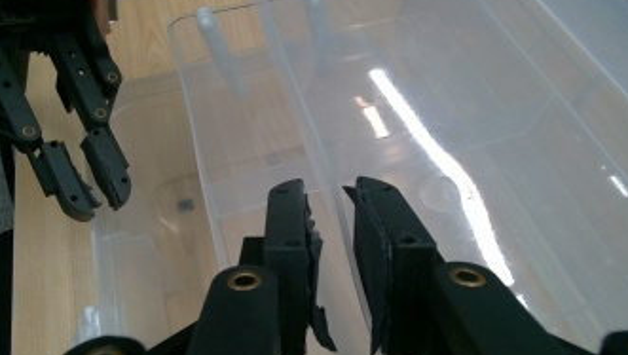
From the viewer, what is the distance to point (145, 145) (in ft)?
0.919

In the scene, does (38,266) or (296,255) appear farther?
(38,266)

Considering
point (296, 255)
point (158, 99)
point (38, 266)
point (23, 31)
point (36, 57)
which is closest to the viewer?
point (296, 255)

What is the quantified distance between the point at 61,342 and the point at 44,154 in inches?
5.76

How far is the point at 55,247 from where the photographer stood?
0.295 m

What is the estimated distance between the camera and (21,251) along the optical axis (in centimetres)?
29.1

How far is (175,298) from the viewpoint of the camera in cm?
28.0

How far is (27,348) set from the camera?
10.15 inches

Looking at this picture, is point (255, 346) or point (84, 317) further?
point (84, 317)

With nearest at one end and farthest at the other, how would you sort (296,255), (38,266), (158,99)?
(296,255) < (158,99) < (38,266)

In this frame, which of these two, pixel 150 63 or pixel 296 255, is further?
pixel 150 63

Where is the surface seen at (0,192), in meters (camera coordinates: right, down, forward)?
(-0.806, 0.039, 1.018)

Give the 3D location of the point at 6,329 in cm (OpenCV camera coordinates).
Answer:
(-26.0, 12.8, 33.2)

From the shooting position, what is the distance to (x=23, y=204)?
0.311 metres

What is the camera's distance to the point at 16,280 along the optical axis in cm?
28.0

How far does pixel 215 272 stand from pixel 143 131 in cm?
11.0

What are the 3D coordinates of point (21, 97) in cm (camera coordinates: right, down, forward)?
(-13.7, -3.7, 18.7)

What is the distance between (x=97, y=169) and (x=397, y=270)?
180 mm

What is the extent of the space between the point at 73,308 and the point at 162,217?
0.282ft

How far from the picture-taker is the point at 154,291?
0.276 m

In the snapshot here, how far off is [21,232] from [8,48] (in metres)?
0.170

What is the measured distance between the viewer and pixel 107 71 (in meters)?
0.208

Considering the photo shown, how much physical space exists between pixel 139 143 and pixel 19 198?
0.128m
